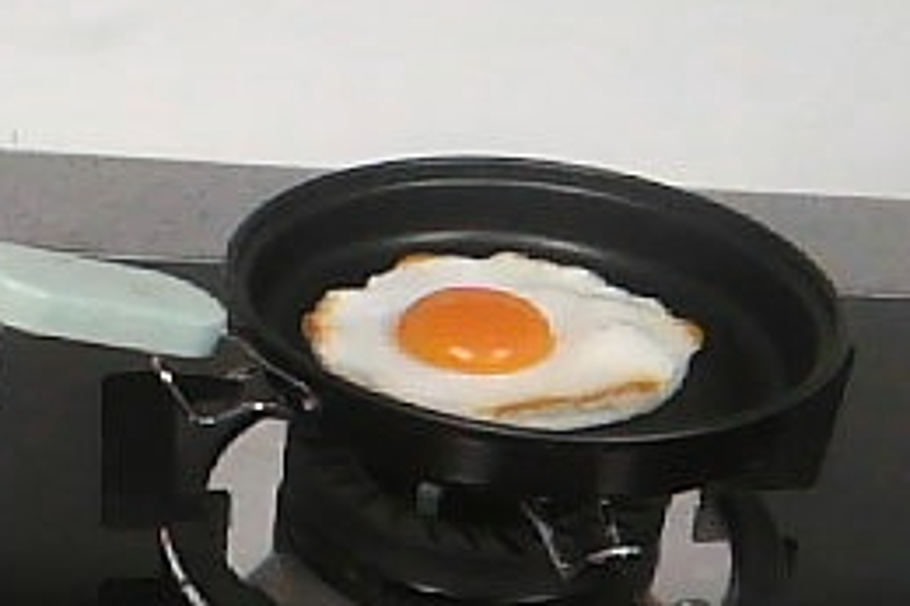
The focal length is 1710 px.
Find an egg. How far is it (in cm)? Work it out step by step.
Location: (498, 338)
Edges: (314, 310), (688, 364)
Apparent span = √((688 − 314)² + (364 − 310)²) = 378 px
Physical span ≈ 10.2 cm
Depth = focal length × physical span ÷ apparent span = 1710 × 10.2 ÷ 378 = 46.1 cm
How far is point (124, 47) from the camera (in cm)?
70.3
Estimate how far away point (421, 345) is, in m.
0.452
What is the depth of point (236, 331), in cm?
43.3
